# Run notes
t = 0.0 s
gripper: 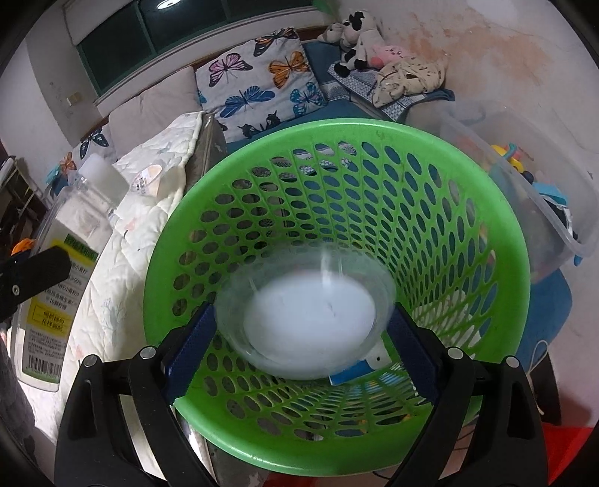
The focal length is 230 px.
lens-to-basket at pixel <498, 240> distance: 0.107 m
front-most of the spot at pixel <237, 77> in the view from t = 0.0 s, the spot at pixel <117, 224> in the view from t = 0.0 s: the spot at pixel <117, 224> in the view from t = 0.0 s
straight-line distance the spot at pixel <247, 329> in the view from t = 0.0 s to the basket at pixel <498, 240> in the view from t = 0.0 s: 0.159 m
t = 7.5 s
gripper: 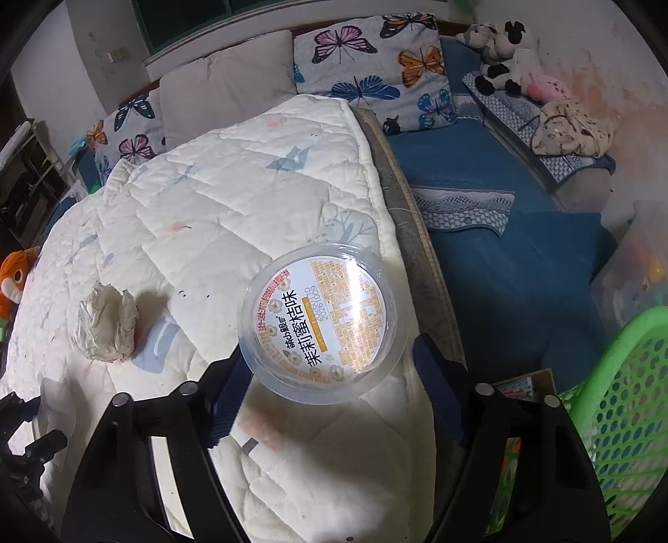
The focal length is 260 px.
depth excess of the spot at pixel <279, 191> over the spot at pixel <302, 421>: 0.096 m
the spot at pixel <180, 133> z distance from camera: 0.781 m
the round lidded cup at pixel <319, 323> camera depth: 0.109 m
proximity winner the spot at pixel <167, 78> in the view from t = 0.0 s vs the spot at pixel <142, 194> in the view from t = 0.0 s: the spot at pixel <142, 194> in the view from t = 0.0 s
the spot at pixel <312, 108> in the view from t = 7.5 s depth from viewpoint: 0.294 m
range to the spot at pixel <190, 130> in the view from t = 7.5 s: 0.771 m
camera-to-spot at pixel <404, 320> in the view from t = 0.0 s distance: 0.092 m
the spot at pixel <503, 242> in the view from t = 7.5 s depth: 0.488 m
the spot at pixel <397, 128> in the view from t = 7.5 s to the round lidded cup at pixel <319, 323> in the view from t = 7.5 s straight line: 0.892 m
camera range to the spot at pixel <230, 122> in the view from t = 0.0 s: 0.959 m
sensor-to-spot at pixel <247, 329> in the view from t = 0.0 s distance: 0.110 m
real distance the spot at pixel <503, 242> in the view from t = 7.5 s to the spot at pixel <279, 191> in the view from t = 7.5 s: 0.509 m
